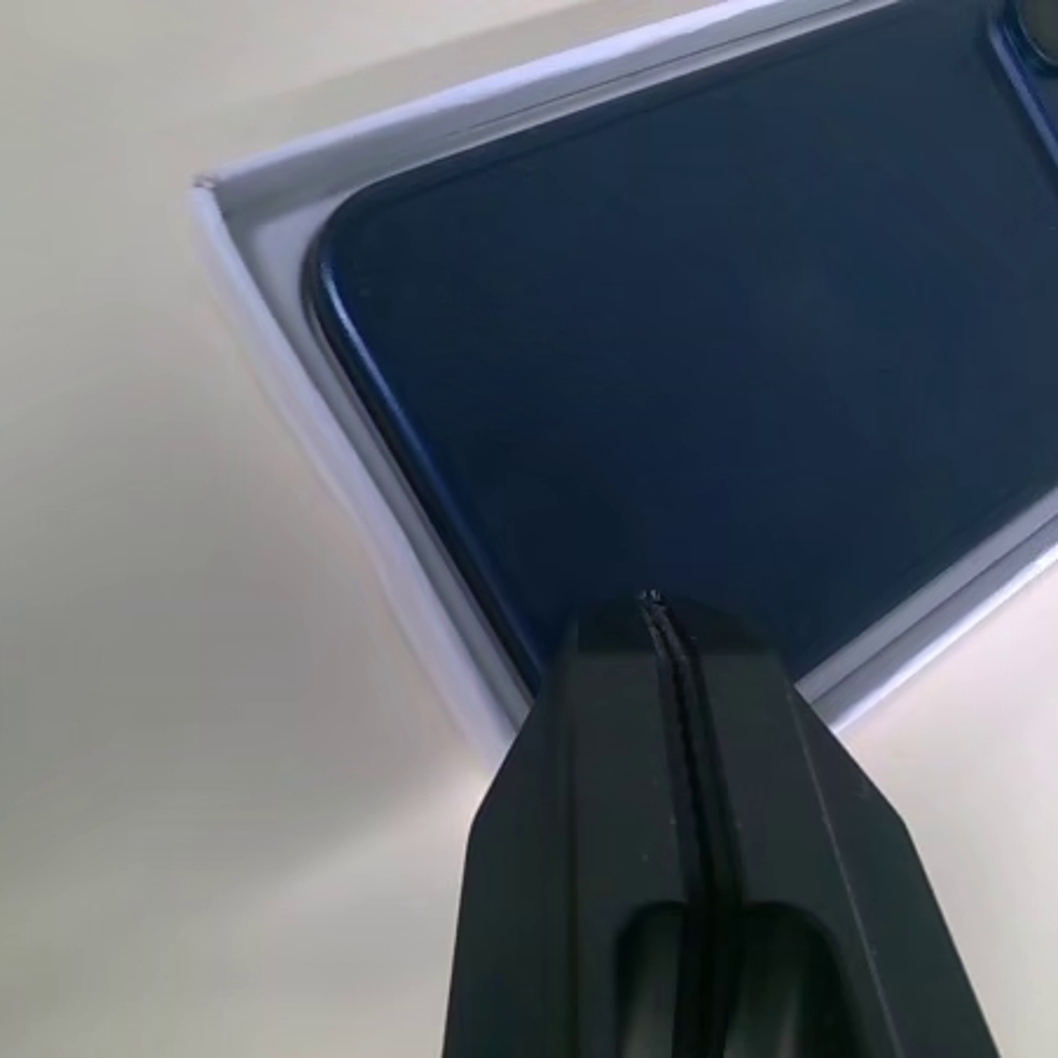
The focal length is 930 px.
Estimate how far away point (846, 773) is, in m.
0.067
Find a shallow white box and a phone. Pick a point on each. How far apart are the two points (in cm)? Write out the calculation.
Shallow white box: pixel (263, 204), depth ≈ 10.5 cm
Phone: pixel (574, 340), depth ≈ 10.5 cm
Difference in the image plane ≈ 3.9 cm
Depth difference = 10.5 - 10.5 = 0.0 cm
Straight-line distance = √(difference in the image plane² + depth difference²) = √(3.9² + 0.0²) = 3.9 cm
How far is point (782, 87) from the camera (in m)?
0.125
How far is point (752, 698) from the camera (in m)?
0.072
